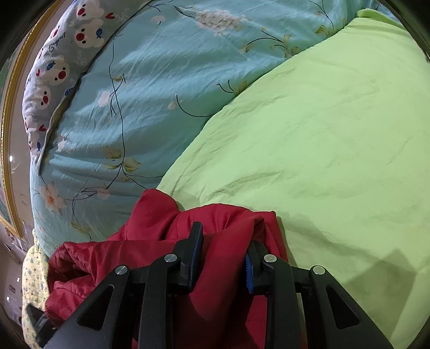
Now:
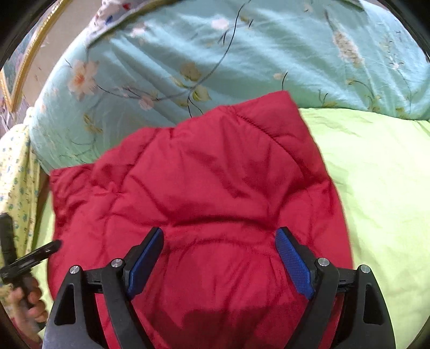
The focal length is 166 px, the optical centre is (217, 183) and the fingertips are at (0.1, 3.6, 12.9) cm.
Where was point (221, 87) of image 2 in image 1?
[141, 148]
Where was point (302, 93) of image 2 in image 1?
[204, 100]
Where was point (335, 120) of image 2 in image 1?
[252, 99]
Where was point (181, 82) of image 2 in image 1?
[112, 165]
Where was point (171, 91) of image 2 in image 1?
[111, 176]
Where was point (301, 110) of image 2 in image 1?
[214, 117]
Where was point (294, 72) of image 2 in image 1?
[183, 89]
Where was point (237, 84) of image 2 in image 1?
[149, 137]
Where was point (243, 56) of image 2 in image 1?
[135, 112]
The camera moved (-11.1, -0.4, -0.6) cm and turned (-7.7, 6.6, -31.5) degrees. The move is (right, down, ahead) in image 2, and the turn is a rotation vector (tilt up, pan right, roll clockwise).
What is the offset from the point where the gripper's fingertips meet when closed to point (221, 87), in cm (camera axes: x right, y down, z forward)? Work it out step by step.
In image 1: (141, 148)
Lens distortion: too large to triangulate
Estimated depth ≈ 24.4 cm
Right of the camera ≈ 0.7 cm
Down from the camera ≈ -16.2 cm
Offset = (right, down, depth) − fingertips = (0.7, -16.2, 24.4) − (0.1, 3.6, 12.9) = (0.6, -19.8, 11.5) cm
Between the fingers? no
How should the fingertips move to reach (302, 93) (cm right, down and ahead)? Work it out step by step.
In image 1: (204, 100)
Lens distortion: too large to triangulate
Estimated depth ≈ 23.0 cm
Right of the camera ≈ 14.8 cm
Down from the camera ≈ -15.9 cm
Offset = (right, down, depth) − fingertips = (14.8, -15.9, 23.0) − (0.1, 3.6, 12.9) = (14.7, -19.5, 10.1) cm
Between the fingers? no
